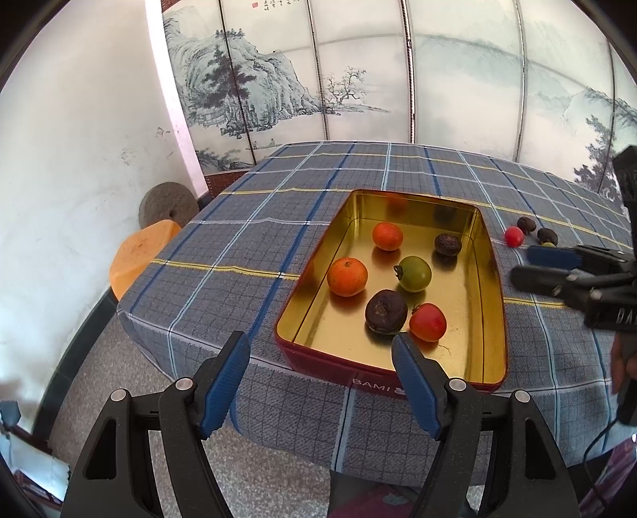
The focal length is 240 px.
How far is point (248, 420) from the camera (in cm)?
17.9
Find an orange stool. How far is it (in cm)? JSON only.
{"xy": [139, 255], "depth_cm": 67.0}
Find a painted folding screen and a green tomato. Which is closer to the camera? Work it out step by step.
Painted folding screen: pixel (358, 80), depth ≈ 84.6 cm
Green tomato: pixel (415, 273), depth ≈ 22.5 cm
Compare the depths: 22.5 < 84.6
Closer to the camera: green tomato
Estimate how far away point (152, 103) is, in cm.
105.0
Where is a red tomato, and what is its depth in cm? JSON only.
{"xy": [428, 322], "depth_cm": 18.7}
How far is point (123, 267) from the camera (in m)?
0.636
